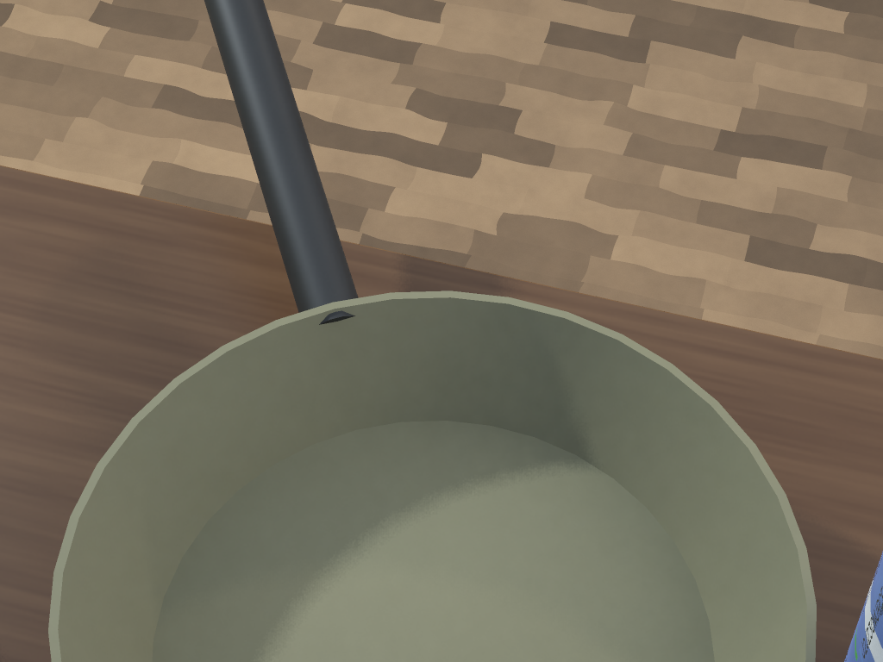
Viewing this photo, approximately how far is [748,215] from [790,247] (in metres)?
0.050

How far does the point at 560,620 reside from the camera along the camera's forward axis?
65.8 cm

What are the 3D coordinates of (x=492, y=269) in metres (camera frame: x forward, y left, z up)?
(1.714, -0.045, 0.054)

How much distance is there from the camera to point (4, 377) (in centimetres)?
72.3

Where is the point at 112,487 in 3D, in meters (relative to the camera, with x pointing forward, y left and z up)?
(0.647, 0.108, -0.052)

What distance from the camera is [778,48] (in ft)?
6.169

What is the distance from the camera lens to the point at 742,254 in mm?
1725

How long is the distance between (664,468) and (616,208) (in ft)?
3.590

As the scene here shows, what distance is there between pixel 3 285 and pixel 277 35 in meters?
1.171

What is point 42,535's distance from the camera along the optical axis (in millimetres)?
682

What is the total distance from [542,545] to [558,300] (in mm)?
111

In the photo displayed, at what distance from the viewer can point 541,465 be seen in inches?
27.36

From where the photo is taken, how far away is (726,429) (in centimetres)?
65.7

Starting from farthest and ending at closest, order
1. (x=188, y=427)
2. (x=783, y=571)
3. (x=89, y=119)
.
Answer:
1. (x=89, y=119)
2. (x=188, y=427)
3. (x=783, y=571)

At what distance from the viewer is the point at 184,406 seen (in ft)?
2.192

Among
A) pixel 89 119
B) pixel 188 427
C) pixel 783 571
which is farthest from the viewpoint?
pixel 89 119

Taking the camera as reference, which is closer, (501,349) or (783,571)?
(783,571)

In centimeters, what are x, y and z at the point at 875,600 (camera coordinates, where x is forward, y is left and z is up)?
(55.4, -12.2, -7.6)

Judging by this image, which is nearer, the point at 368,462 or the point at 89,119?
the point at 368,462

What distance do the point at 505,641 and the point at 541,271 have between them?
1073 millimetres

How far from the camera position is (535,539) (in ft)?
2.220

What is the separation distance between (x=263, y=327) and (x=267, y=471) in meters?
0.052
